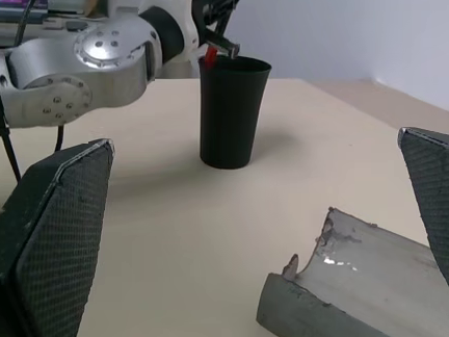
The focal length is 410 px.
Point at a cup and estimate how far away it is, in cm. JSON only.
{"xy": [234, 109], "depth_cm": 42.4}
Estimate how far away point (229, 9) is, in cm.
39.3
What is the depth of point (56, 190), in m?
0.070
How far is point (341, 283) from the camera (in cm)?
30.3
